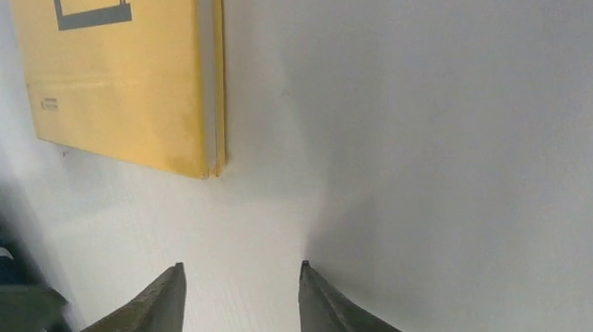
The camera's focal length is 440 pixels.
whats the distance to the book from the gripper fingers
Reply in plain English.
Looks like 0.104 m.
